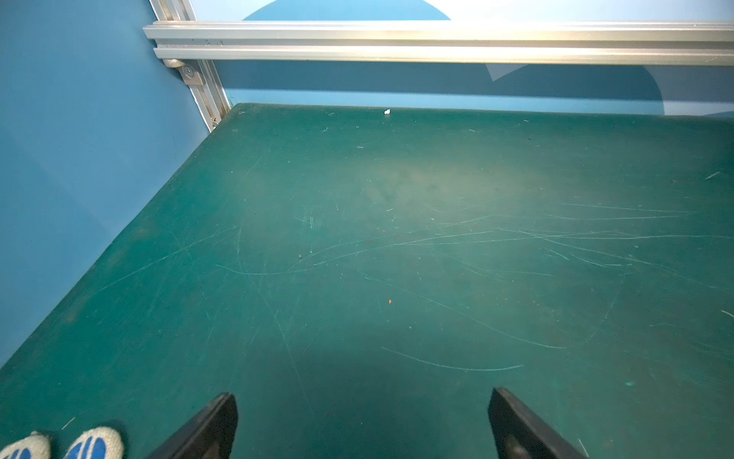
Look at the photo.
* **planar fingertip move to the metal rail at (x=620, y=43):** 264 millimeters to the right, 143 millimeters up.
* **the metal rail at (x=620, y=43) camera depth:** 263 millimeters.
